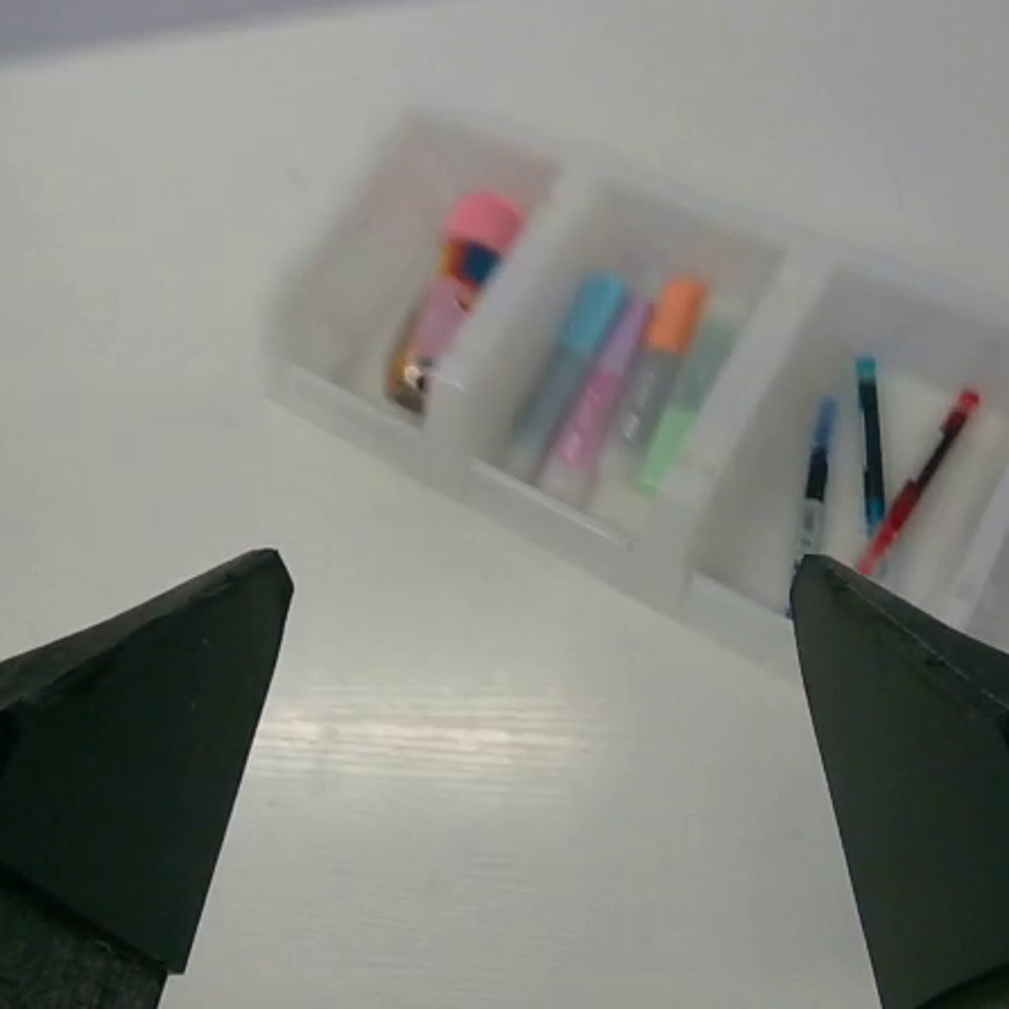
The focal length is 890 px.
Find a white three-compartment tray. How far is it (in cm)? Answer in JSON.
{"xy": [697, 550], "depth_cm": 38.2}
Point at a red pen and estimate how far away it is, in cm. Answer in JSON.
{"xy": [969, 399], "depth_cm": 43.5}
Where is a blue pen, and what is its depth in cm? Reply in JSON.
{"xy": [813, 501], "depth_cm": 43.1}
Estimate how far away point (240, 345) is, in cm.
53.0
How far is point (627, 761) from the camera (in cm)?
41.0
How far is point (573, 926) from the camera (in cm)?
39.1
